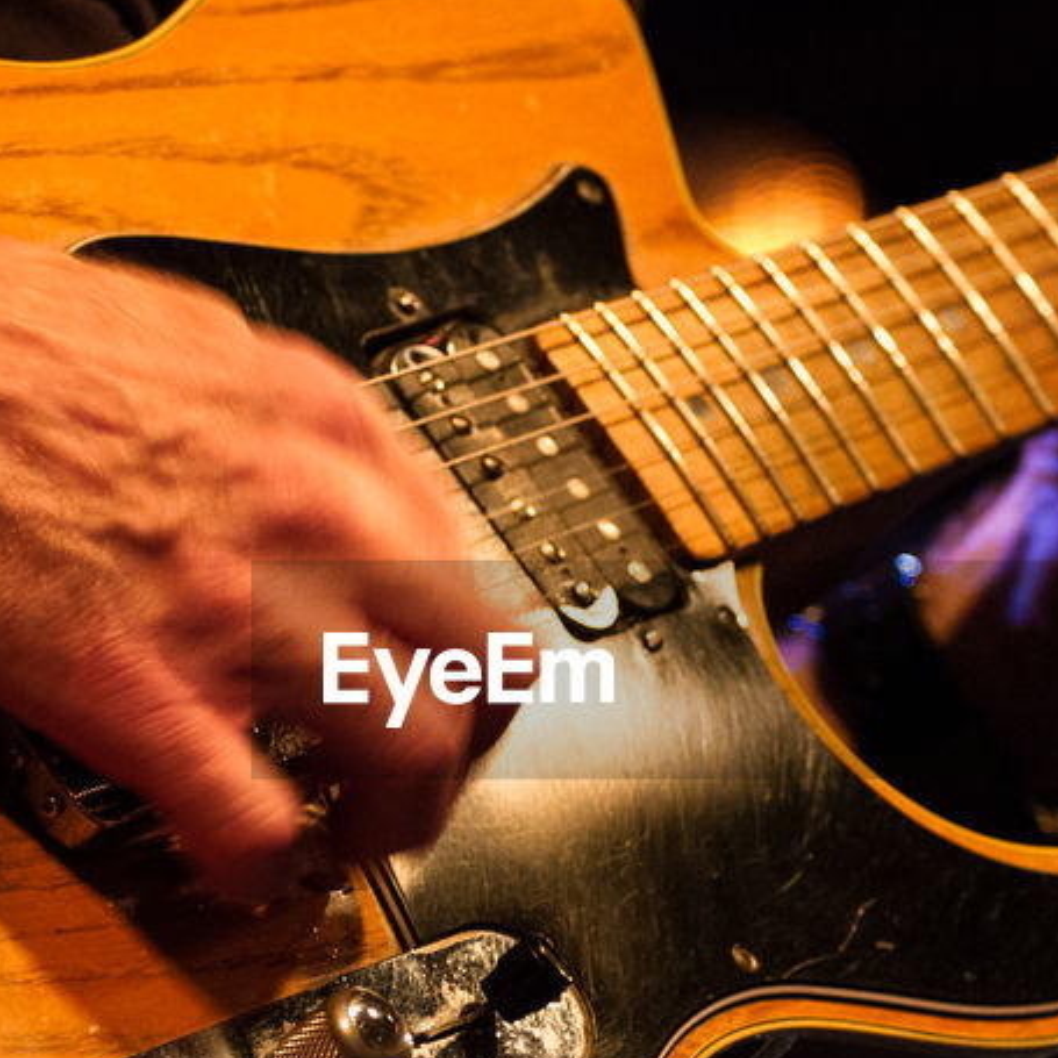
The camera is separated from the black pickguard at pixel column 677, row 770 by 19.9 inches.
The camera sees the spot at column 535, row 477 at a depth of 20.1 inches.
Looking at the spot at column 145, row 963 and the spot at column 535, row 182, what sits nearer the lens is the spot at column 145, row 963.
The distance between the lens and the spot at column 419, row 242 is 21.4 inches.
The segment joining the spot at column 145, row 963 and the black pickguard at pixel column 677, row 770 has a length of 5.5 inches.
